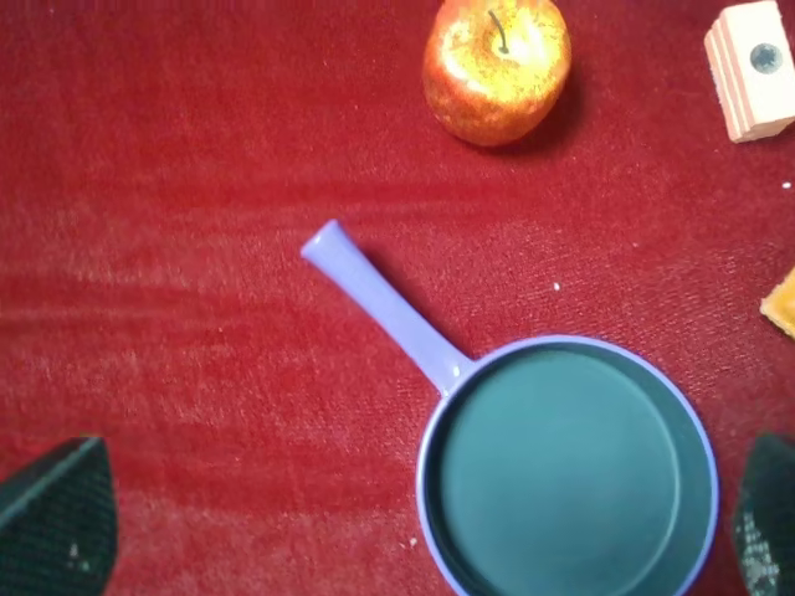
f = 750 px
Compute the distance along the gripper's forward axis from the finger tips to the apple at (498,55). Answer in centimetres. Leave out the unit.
28.2
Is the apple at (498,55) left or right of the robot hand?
right
